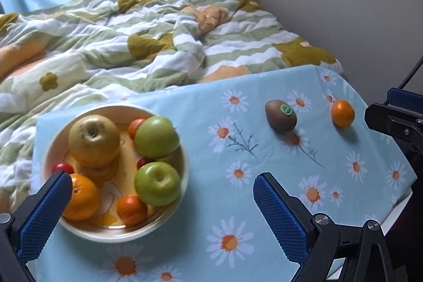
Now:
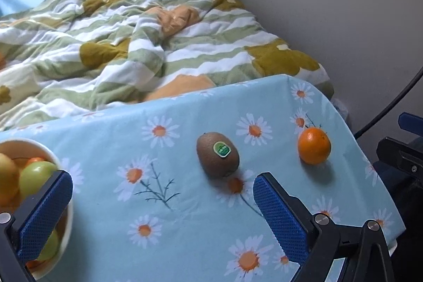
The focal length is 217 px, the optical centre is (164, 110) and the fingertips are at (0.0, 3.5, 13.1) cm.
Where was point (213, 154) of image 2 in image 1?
[280, 113]
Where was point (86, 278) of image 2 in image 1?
[196, 222]
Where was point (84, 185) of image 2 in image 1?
[183, 142]
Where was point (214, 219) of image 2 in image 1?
[285, 162]
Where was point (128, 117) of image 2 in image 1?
[207, 90]
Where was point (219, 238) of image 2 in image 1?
[291, 176]
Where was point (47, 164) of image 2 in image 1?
[163, 118]
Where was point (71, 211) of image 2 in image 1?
[186, 159]
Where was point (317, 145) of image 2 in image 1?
[345, 112]
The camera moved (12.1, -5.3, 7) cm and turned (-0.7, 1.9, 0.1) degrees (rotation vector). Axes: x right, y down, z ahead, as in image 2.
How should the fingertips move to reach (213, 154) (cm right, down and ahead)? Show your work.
Match in image 1: (280, 113)
Lens distortion: too large to triangulate
Depth: about 25.4 cm
Right of the camera: about 6.0 cm
Down from the camera: about 5.3 cm
Offset = (right, down, depth) - fingertips = (6.0, 5.3, 25.4) - (0.0, 3.5, 13.1) = (6.0, 1.8, 12.3) cm
Is that point where the fingertips would close? no
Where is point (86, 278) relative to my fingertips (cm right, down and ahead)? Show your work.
Match in image 1: (196, 222)
Lens distortion: too large to triangulate
Depth: about 18.2 cm
Right of the camera: about -9.0 cm
Down from the camera: about 19.5 cm
Offset = (right, down, depth) - fingertips = (-9.0, 19.5, 18.2) - (0.0, 3.5, 13.1) = (-9.0, 16.0, 5.1) cm
Is that point where the fingertips would close? no
